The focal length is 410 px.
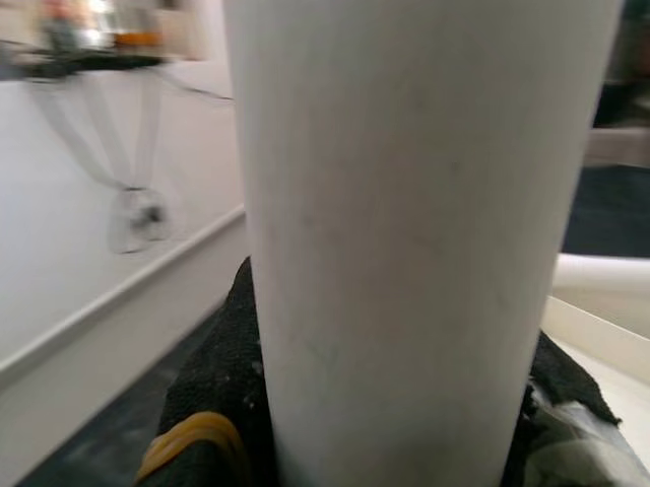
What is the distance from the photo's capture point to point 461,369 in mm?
61

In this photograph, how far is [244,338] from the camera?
65 mm

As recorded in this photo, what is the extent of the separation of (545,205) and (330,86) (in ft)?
0.11

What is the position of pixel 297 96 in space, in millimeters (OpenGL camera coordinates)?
(-4, 19, -54)

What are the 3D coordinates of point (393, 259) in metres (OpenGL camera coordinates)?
(0.009, -0.003, -0.055)

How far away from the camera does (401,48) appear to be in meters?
0.05

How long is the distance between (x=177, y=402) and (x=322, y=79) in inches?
1.96

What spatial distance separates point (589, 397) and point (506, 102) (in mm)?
48

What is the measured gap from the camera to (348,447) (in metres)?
0.06

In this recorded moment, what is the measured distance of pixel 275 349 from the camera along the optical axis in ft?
0.20

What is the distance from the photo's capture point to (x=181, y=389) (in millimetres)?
61

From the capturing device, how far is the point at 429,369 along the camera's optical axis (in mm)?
60

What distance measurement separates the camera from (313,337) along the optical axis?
0.06 metres

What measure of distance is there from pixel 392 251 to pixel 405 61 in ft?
0.08

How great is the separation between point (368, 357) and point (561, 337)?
0.33 m

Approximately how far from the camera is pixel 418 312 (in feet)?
0.19

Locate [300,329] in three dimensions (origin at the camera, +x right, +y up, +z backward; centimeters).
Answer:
(-0.4, -1.3, -6.1)

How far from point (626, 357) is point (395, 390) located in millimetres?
329
